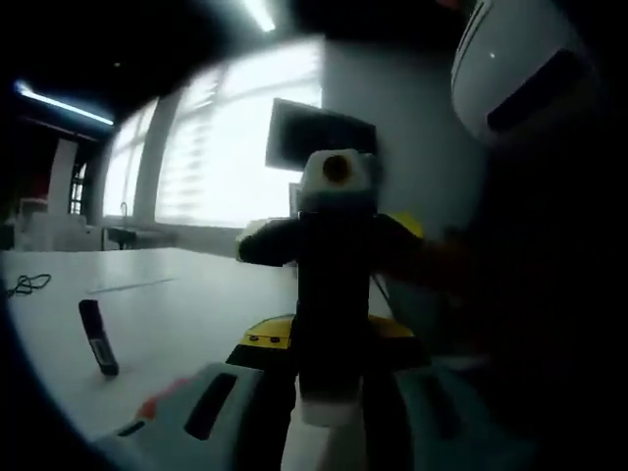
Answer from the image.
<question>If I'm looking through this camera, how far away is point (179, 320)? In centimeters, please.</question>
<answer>28.8cm.</answer>
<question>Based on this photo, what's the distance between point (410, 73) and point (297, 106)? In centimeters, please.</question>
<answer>99.7cm.</answer>
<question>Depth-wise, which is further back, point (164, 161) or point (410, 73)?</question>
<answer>Point (164, 161).</answer>
